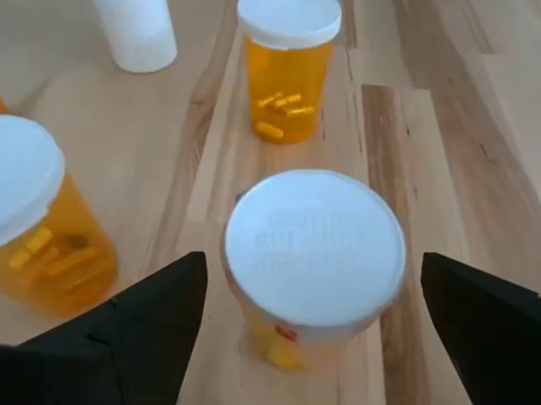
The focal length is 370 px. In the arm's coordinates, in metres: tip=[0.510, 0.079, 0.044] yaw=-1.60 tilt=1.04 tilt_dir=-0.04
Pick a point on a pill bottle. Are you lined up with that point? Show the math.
Pill bottle: at (9, 225)
Where the gripper would land if lowered vertically: (320, 266)
Error right in the image: about -0.083 m
Error up in the image: about 0.002 m
Image right, in the arm's axes = (cos(yaw), sin(yaw)) = (cos(-1.60), sin(-1.60)) = (-0.029, -1.000)
Image up, in the arm's axes = (-sin(yaw), cos(yaw)) = (1.000, -0.029)
Move = error right * image right + error up * image up = -0.083 * (-0.029, -1.000) + 0.002 * (1.000, -0.029) = (0.004, 0.083) m
Target = tip + move = (0.510, 0.079) + (0.004, 0.083) = (0.514, 0.162) m
Length of the move = sqrt(0.004^2 + 0.083^2) = 0.083 m
Lined up (within 0.02 m)? 0.083 >= 0.02, so no
